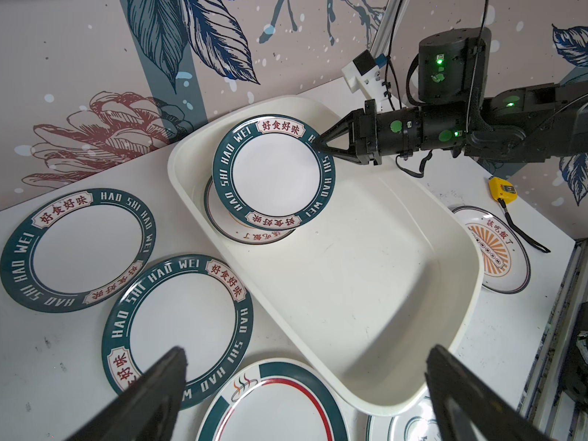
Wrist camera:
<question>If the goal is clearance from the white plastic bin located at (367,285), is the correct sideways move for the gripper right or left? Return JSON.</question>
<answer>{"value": "left"}</answer>
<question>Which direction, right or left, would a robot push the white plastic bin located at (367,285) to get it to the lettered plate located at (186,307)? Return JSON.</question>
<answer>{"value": "left"}</answer>
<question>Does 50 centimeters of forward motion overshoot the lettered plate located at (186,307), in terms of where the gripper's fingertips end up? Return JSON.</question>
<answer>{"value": true}</answer>
